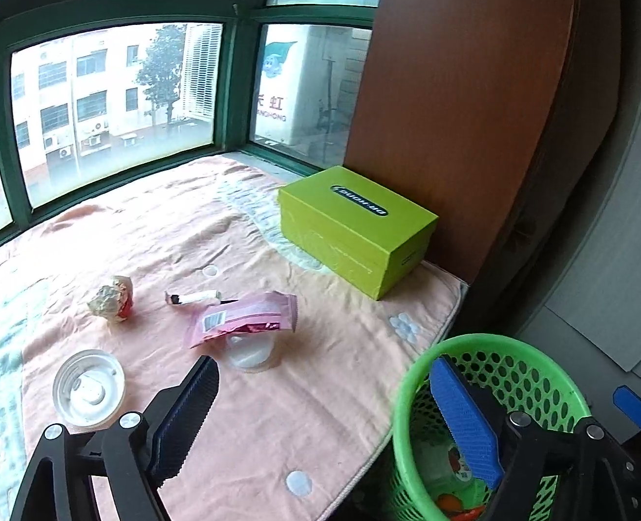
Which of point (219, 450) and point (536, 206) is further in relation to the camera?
point (536, 206)

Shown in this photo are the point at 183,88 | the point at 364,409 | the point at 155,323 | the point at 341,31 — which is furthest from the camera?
the point at 341,31

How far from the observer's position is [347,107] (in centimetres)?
110.1

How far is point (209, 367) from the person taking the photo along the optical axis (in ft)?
0.32

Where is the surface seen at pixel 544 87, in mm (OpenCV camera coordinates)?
(298, -240, 269)

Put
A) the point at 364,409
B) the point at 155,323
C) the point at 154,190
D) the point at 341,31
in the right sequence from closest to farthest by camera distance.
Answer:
the point at 364,409
the point at 155,323
the point at 154,190
the point at 341,31

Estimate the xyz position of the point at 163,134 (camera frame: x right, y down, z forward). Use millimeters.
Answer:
(-417, -344, 678)

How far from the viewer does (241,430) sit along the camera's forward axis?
0.24m

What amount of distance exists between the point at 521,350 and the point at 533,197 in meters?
0.47

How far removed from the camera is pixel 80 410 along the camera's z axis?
0.681 feet

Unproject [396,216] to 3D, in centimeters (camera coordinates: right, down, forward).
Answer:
(10.8, -6.2, 41.3)

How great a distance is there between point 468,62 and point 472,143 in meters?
0.12

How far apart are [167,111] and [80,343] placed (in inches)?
24.83

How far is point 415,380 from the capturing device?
269mm

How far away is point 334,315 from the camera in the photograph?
376 millimetres

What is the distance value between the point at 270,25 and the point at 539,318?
1.06m

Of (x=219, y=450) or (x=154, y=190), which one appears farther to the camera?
(x=154, y=190)

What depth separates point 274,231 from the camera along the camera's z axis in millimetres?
513

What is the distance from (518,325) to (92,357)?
89.8 centimetres

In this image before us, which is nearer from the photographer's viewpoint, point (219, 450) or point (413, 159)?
point (219, 450)

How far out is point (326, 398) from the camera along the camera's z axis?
0.927 feet

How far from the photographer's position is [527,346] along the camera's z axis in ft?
1.03

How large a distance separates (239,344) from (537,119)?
18.70 inches
